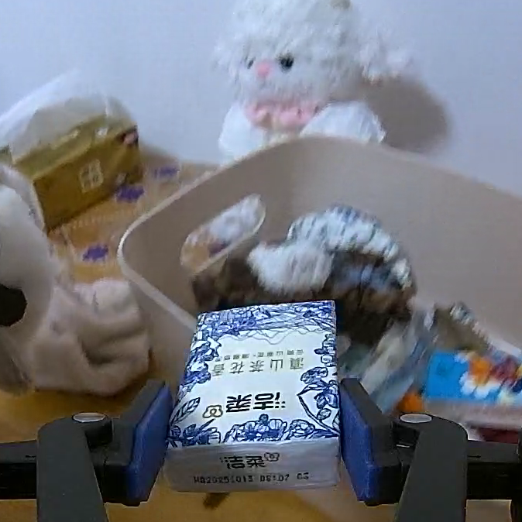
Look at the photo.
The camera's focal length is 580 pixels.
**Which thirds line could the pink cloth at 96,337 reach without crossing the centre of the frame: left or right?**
left

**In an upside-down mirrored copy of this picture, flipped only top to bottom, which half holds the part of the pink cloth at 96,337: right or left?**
left

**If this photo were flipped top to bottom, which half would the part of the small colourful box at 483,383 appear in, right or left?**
right

